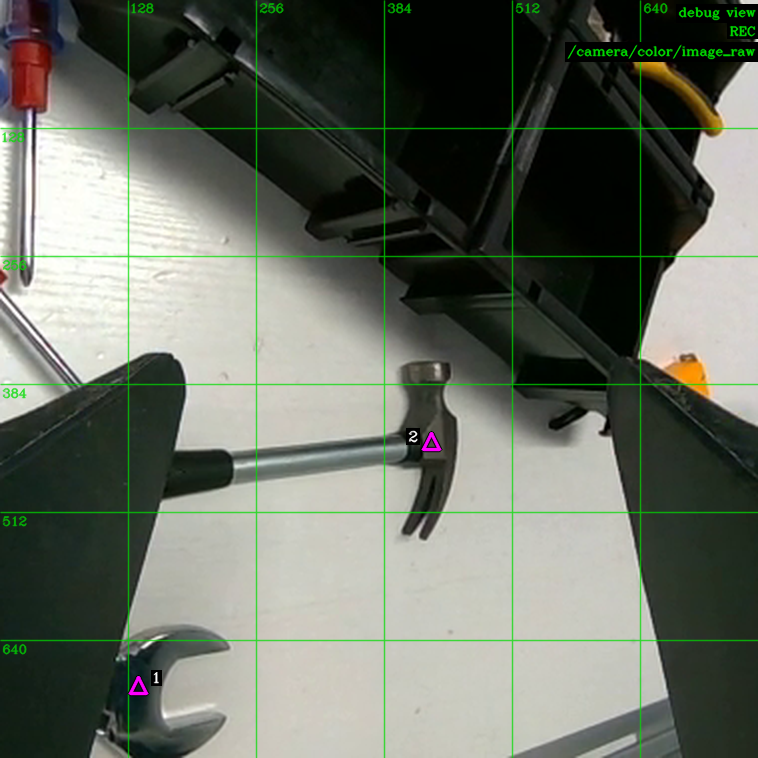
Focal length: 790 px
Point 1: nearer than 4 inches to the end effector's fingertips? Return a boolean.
false

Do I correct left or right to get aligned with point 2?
right

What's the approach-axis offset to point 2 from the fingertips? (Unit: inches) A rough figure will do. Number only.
4

